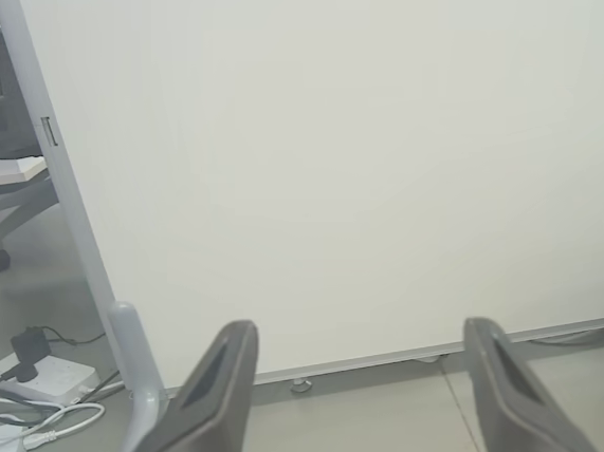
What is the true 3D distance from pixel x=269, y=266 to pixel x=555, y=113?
Best guess: 43.7 cm.

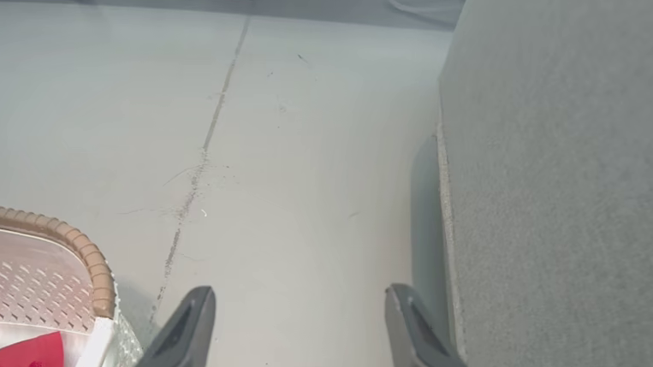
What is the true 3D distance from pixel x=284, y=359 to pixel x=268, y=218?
Best guess: 13.3 cm.

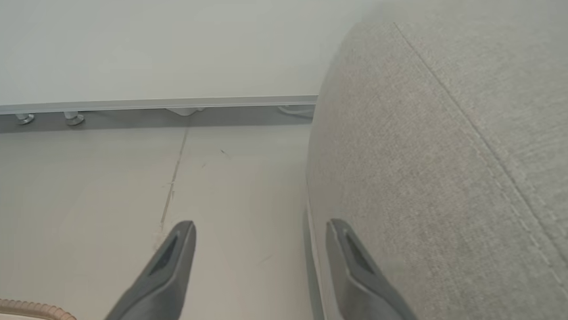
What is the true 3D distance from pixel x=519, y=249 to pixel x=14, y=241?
Best guess: 59.3 cm.

